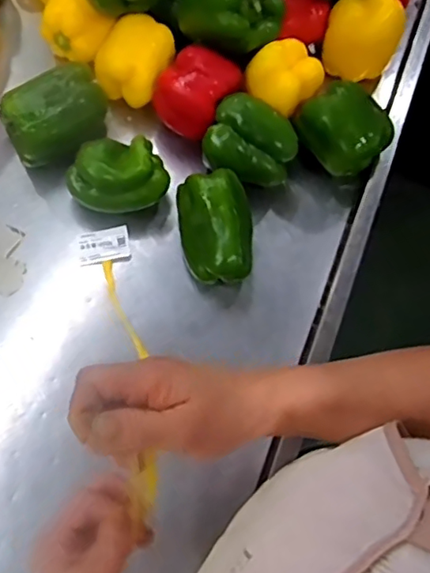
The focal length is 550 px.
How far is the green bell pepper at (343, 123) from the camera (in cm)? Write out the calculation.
Edge pixels: (314, 95), (372, 163)
True size ≈ 10.4 cm
Apparent size = √((372 − 314)² + (163 − 95)²) = 89 px
Depth = focal length × true size / apparent size = 550 × 10.4 / 89 = 64.3 cm
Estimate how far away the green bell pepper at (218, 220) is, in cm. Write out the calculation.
Edge pixels: (215, 169), (230, 284)
True size ≈ 12.8 cm
Apparent size = √((230 − 215)² + (284 − 169)²) = 116 px
Depth = focal length × true size / apparent size = 550 × 12.8 / 116 = 60.7 cm
